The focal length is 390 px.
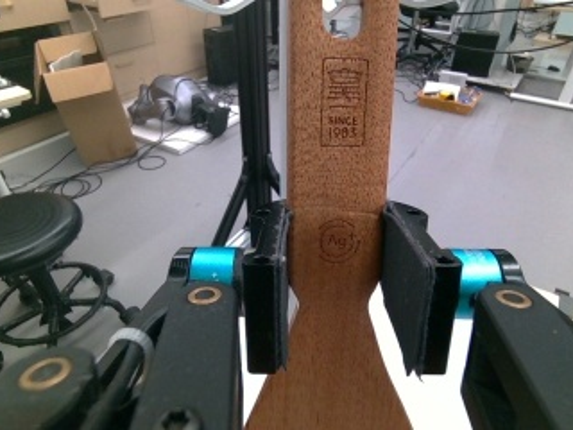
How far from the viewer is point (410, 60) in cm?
364.8

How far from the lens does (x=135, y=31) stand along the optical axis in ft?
8.367

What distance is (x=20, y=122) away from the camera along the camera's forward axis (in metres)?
2.194

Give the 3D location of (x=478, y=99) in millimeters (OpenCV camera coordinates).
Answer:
(1406, -843, 2784)

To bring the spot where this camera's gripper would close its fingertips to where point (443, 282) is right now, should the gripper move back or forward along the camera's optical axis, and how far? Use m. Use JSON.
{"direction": "back", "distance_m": 0.043}

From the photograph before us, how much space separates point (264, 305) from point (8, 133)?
262.5cm

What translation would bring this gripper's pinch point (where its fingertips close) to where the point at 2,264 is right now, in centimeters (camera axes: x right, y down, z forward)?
(-67.1, 10.7, 80.1)

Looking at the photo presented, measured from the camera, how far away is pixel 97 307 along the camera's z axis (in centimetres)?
118.0

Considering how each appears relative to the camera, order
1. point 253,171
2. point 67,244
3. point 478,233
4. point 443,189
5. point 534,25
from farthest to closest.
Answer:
point 534,25
point 443,189
point 478,233
point 253,171
point 67,244

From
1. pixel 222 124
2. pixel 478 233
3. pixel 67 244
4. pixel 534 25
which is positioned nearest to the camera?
pixel 67 244

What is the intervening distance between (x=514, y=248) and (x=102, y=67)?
1.955 metres

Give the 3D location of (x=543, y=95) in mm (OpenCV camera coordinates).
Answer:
(2026, -939, 2983)

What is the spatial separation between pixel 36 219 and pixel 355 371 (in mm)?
1137

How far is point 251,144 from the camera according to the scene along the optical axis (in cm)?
131.9

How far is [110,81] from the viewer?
5.934 ft

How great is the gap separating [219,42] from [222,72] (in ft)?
0.710

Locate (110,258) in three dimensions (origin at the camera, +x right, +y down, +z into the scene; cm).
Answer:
(-68.3, 17.0, 152.4)

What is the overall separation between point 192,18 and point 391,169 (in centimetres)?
191.4

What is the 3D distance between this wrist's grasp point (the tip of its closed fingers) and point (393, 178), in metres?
1.988

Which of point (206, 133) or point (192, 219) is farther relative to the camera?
point (206, 133)

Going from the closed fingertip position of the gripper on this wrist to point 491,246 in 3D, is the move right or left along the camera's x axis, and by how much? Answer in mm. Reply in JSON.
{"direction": "right", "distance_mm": 831}

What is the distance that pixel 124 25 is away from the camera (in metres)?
2.471

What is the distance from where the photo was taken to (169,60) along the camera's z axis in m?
2.844

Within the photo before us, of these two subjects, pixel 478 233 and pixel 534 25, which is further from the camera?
pixel 534 25

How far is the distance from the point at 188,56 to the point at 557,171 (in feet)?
8.485

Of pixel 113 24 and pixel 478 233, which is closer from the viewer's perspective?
pixel 478 233

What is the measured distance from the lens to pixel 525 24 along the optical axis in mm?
3391
